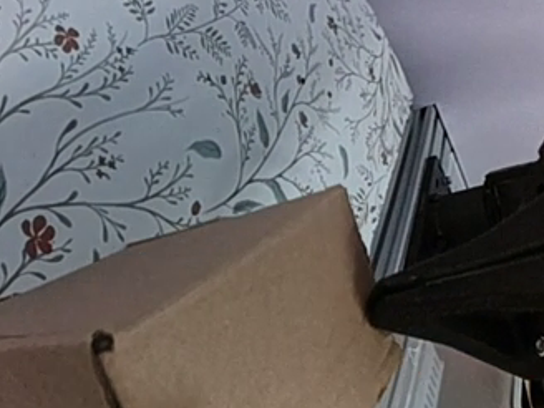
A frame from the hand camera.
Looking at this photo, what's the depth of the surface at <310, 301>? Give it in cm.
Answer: Roughly 13.8 centimetres.
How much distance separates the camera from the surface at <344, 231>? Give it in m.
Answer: Roughly 0.163 metres.
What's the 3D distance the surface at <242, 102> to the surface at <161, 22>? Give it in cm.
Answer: Roughly 7.2 centimetres.
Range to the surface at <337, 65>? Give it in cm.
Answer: Roughly 47.1 centimetres.
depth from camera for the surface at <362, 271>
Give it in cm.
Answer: Roughly 16.6 centimetres.
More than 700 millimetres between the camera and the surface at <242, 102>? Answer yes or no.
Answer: No.
